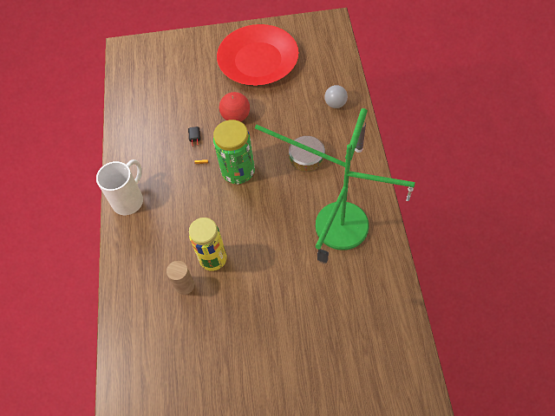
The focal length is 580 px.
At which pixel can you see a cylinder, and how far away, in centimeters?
(180,277), 117.7 centimeters

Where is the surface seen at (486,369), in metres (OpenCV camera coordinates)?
(0.726, 0.563, 2.031)

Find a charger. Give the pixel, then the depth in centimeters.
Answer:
[194,134], 143.3 centimeters

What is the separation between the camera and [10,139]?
263.8 centimetres

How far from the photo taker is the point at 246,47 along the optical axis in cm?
158.5

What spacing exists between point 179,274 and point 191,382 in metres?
0.215

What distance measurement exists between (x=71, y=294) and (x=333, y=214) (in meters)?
1.515

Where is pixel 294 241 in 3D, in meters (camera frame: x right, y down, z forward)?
(0.037, 0.074, 1.295)

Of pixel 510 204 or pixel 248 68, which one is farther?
pixel 510 204

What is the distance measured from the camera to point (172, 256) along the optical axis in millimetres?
1293

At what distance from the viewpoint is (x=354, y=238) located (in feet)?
4.183

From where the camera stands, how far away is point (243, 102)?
1416 millimetres

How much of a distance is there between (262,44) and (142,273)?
71.0 centimetres

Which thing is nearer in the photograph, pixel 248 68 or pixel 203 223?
pixel 203 223

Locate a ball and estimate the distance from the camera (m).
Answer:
[336, 96], 1.425 m

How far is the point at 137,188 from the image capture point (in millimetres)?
1324

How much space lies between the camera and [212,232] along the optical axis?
115.6 centimetres

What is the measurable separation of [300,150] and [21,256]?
4.889 feet

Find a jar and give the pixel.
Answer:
(207, 243)

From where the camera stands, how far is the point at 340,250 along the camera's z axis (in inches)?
50.22

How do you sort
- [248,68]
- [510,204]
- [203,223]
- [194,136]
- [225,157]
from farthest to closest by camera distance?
[510,204]
[248,68]
[194,136]
[225,157]
[203,223]
